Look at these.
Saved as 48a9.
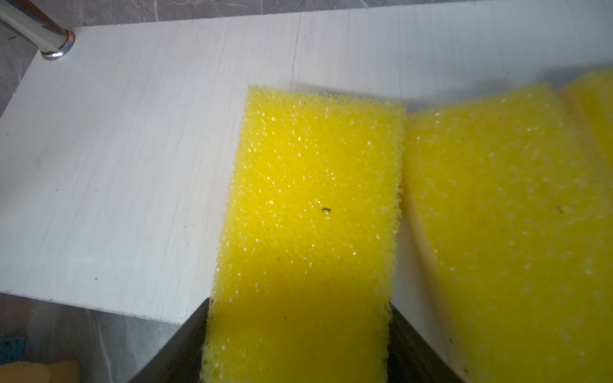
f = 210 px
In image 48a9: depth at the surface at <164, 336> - 16.9 cm
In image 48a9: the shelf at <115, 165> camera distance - 14.2 cm
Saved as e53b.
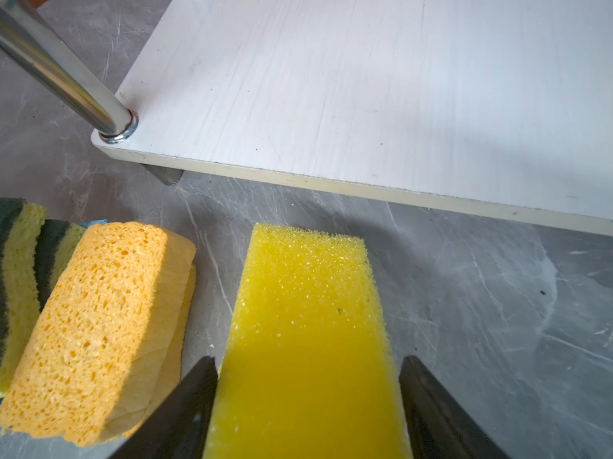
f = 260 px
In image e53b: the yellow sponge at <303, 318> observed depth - 11.6 cm
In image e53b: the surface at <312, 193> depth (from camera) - 23.0 cm
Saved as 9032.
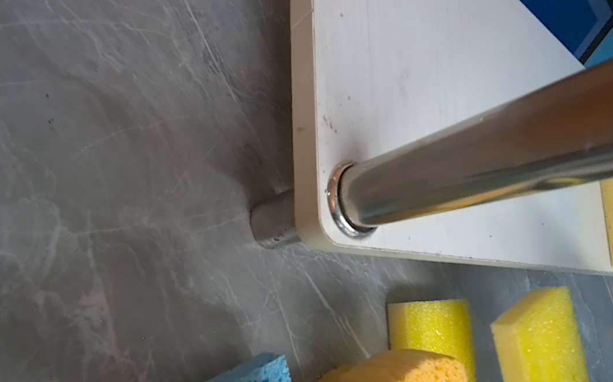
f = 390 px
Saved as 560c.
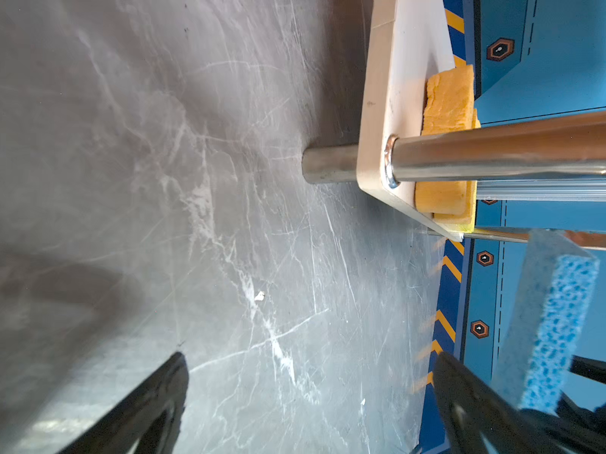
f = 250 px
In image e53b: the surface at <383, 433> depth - 8.7 cm
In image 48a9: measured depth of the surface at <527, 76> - 12.1 cm
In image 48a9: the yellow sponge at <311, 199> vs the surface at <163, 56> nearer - the yellow sponge at <311, 199>
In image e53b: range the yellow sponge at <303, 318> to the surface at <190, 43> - 23.7 cm
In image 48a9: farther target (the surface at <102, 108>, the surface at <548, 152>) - the surface at <102, 108>
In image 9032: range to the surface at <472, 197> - 12.4 cm
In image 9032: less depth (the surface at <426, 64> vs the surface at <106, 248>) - the surface at <106, 248>
